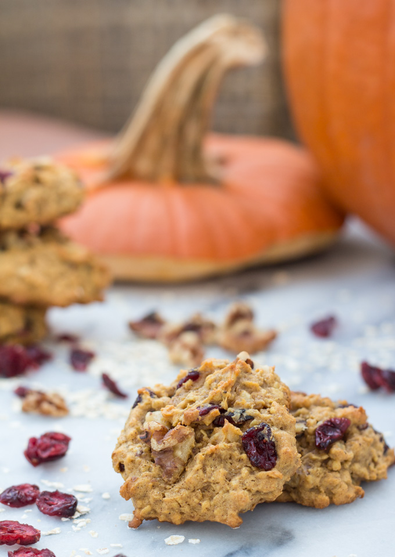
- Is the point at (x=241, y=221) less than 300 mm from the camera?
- Nope.
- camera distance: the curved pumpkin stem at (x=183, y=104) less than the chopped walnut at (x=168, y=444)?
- Nope.
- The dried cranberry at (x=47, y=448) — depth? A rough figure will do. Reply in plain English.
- The camera is 335 mm from the dried cranberry at (x=47, y=448).
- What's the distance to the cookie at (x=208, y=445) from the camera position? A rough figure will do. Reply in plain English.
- It's roughly 299 mm from the lens.
